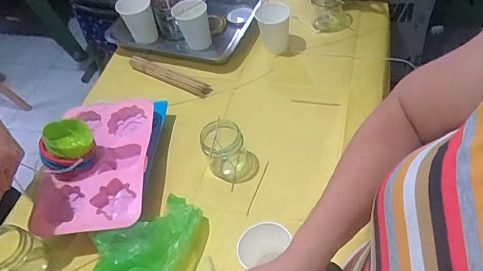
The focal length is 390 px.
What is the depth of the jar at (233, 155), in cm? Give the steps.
Opposite edges: (209, 122), (245, 182)
Physical size ≈ 11.8 cm
Apparent size = √((245 − 209)² + (182 − 122)²) = 70 px
Depth = focal length × physical size ÷ apparent size = 390 × 11.8 ÷ 70 = 65.7 cm
